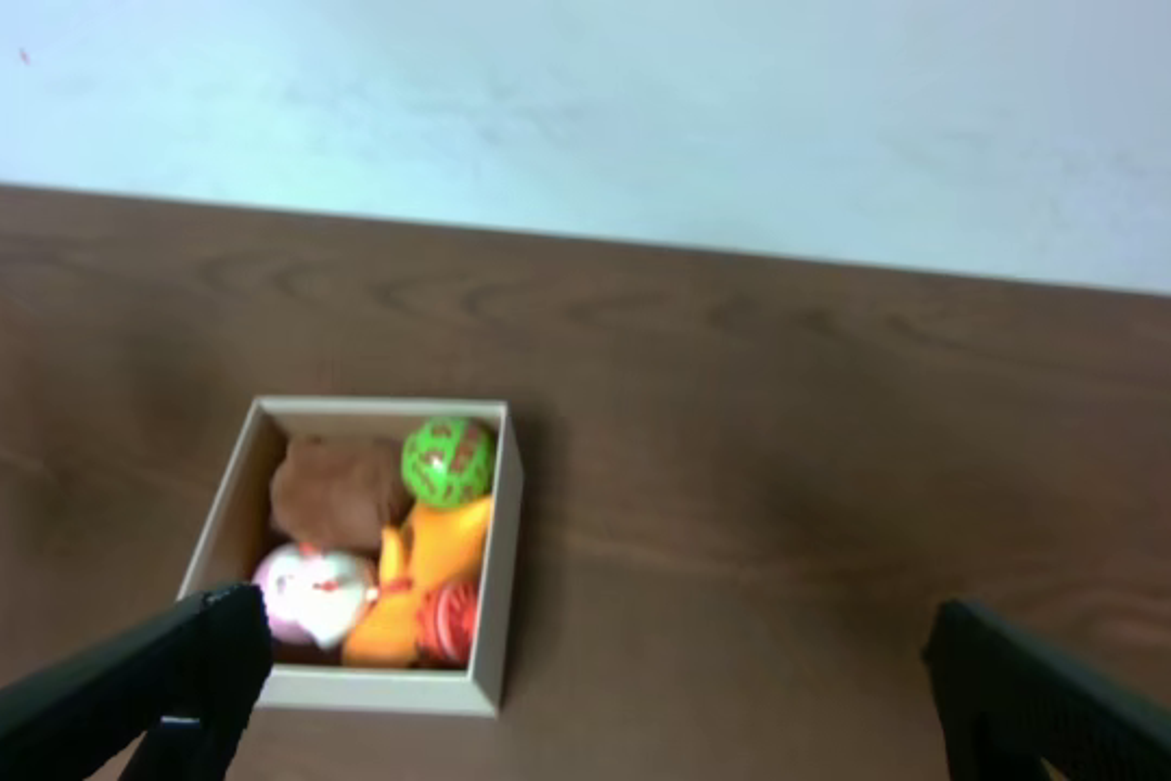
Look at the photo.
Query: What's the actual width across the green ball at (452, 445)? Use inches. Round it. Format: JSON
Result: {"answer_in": 2}
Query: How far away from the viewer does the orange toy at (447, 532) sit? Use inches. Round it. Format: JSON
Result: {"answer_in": 19}
